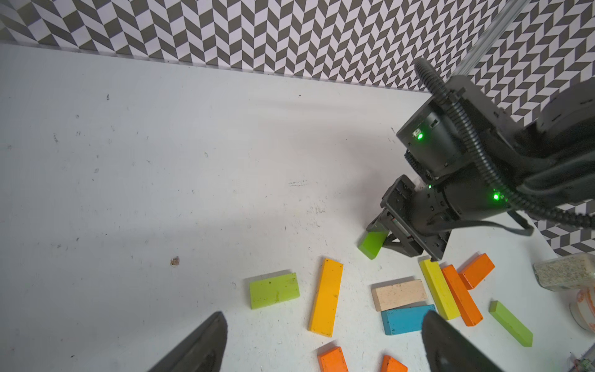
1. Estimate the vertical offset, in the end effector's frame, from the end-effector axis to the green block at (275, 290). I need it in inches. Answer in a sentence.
The gripper's vertical error to the green block at (275, 290), expressed in its own frame, is 5.0 in down.
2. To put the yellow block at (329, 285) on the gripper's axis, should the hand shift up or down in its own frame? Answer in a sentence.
To aim directly at the yellow block at (329, 285), the end effector must shift, in its own frame, down.
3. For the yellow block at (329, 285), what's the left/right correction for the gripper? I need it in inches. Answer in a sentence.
The arm's lateral step to align the jaws with the yellow block at (329, 285) is 0.9 in right.
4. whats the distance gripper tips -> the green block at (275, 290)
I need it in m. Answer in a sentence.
The green block at (275, 290) is located 0.181 m from the end effector's fingertips.
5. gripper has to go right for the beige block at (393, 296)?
yes
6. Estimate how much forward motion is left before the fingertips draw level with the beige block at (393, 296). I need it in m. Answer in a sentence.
The approach depth from the fingertips to the beige block at (393, 296) is about 0.150 m.
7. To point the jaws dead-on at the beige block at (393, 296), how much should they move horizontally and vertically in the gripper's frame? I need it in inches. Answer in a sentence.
The sideways and vertical offset from the gripper's axis to the beige block at (393, 296) is 4.6 in right and 6.8 in down.
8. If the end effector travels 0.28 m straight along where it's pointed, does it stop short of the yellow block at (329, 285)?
no
